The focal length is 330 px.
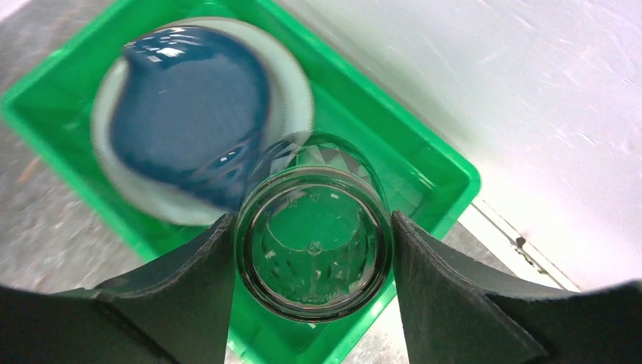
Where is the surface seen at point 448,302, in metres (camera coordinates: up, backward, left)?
(-0.029, -0.077, -0.031)

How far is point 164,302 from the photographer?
0.069 metres

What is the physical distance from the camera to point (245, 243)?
0.415ft

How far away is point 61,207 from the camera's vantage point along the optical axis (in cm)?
33.4

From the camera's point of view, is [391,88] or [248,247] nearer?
[248,247]

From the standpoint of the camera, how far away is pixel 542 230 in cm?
33.0

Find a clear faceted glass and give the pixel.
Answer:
(314, 250)

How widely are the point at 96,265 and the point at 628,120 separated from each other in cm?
43.8

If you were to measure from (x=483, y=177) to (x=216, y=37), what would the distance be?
305 millimetres

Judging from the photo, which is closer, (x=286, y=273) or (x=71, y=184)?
(x=286, y=273)

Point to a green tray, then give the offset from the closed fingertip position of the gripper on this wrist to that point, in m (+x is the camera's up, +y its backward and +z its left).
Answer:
[424,152], offset (0.046, -0.156, -0.099)

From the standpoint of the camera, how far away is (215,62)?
0.323 metres

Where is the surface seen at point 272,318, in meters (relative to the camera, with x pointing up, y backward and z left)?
(-0.130, -0.314, 0.045)

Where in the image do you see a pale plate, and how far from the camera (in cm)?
[294,91], 33.2 cm

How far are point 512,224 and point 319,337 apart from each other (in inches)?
9.57

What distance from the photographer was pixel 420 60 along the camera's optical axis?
0.278 m

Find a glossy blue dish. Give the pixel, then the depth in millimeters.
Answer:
(189, 106), 319 millimeters

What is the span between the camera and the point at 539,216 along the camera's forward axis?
1.037 ft

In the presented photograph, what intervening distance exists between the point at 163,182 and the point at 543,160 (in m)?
0.322

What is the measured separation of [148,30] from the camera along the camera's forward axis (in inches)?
13.34

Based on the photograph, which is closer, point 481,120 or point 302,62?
point 481,120
